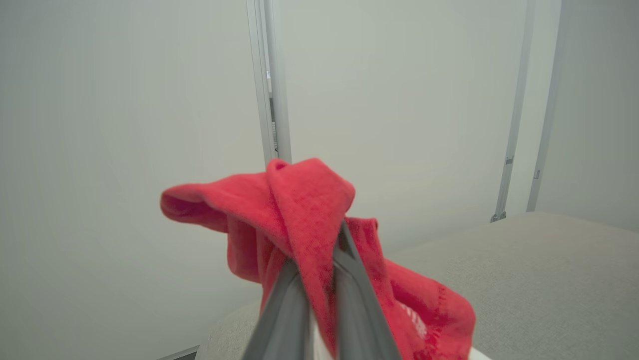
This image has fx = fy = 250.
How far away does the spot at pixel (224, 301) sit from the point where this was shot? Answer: 69.3 cm
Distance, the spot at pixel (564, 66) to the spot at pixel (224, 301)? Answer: 143.2 cm
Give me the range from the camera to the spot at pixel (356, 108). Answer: 69.9 cm
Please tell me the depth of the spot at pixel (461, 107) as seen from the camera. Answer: 83.9 cm
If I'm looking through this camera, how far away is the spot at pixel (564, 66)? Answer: 85.6 cm
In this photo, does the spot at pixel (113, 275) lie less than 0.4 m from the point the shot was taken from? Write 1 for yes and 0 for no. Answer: 0
